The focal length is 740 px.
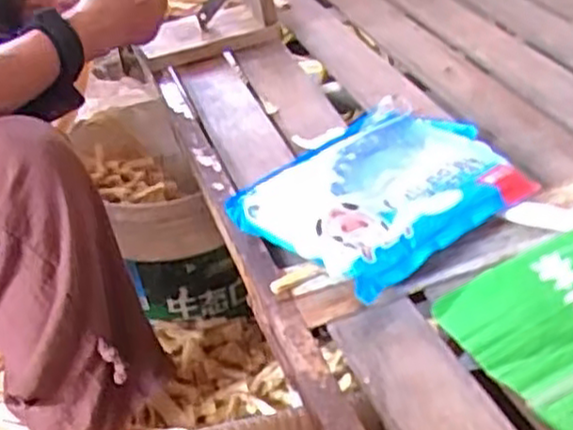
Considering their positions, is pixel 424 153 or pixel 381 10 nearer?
pixel 424 153

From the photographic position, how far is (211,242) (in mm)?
807

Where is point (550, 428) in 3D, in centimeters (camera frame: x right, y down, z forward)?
(13.6, 11.0, 36.9)

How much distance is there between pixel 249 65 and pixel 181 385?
0.356 meters

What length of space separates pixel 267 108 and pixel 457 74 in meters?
0.191

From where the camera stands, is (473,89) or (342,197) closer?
(342,197)

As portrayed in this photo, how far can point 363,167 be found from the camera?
56.8cm

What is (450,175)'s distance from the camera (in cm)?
56.1

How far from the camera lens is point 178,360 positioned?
0.841 meters

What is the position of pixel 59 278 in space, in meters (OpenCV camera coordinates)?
(-0.174, 0.049, 0.576)

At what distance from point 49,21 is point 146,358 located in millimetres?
299

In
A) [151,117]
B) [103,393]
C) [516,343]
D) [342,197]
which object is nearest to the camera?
[516,343]

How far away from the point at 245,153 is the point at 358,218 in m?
0.170

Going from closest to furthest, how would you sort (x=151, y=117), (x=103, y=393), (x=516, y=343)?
(x=516, y=343) < (x=103, y=393) < (x=151, y=117)

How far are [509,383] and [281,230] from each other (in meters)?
0.204

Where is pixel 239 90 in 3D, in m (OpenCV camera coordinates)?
(-0.047, -0.126, 0.755)

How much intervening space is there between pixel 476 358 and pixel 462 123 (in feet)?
0.858

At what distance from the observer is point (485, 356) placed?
41.6 cm

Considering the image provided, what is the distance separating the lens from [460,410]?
40.1cm

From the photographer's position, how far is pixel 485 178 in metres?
0.543

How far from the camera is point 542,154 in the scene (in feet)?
1.984

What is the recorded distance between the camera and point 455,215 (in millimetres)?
503

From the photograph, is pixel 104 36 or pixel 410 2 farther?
pixel 410 2
